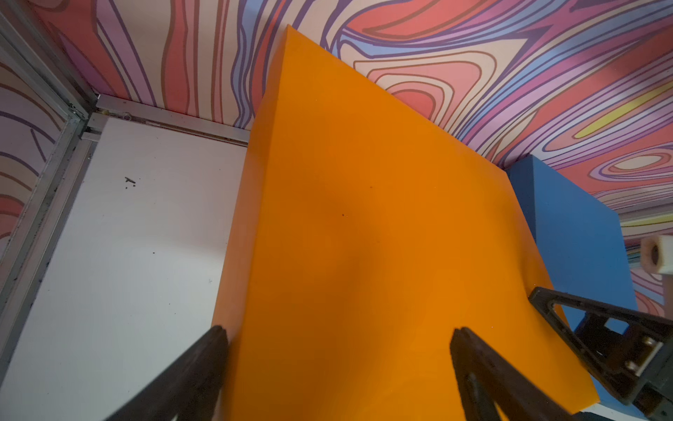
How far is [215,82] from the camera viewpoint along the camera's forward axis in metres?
0.321

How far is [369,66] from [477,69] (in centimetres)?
13.1

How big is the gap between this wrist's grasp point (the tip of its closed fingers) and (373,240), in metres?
0.053

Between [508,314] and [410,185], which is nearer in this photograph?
[410,185]

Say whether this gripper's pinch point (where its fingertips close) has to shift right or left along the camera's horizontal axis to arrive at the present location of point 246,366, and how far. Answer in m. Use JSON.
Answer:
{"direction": "left", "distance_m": 0.029}

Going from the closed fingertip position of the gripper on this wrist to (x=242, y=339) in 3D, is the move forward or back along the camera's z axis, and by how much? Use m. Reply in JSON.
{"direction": "back", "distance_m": 0.018}

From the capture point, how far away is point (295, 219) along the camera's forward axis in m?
0.108

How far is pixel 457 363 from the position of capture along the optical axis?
0.302ft

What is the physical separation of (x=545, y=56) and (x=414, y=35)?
6.18 inches

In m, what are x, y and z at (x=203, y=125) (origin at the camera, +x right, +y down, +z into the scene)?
(-0.208, -0.120, 0.367)

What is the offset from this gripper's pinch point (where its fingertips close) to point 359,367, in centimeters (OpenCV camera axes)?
(0.9, 1.3, 0.5)

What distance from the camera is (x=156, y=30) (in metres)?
0.264

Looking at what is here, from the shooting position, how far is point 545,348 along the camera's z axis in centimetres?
21.8

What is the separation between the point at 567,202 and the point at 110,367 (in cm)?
71.2

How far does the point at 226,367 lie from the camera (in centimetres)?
8.1

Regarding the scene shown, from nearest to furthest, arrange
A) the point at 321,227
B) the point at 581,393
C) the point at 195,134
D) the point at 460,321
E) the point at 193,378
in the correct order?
1. the point at 193,378
2. the point at 321,227
3. the point at 460,321
4. the point at 581,393
5. the point at 195,134

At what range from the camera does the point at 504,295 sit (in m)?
0.207

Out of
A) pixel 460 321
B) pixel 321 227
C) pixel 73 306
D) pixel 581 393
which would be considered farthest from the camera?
pixel 73 306

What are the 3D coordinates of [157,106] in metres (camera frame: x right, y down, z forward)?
(-0.272, -0.143, 0.355)

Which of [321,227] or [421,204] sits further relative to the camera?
[421,204]

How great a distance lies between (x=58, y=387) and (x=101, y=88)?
0.342 m

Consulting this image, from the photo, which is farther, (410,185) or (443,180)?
(443,180)

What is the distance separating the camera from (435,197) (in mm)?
188

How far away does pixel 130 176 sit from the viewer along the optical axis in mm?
303

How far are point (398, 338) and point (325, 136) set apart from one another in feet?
0.364

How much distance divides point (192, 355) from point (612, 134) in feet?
1.944

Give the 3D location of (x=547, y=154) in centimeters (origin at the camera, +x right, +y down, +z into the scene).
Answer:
(38.1, -9.0, 42.6)
